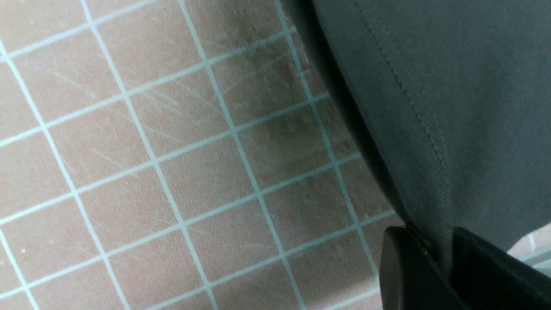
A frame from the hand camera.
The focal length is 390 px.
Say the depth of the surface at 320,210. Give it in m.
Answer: About 0.23 metres.
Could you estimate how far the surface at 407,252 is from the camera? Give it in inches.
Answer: About 4 inches.
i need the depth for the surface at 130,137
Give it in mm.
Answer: About 218 millimetres.
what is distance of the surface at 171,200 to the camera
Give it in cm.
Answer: About 22 centimetres.
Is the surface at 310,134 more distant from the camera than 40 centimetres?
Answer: No.
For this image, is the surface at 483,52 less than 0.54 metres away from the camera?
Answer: Yes.
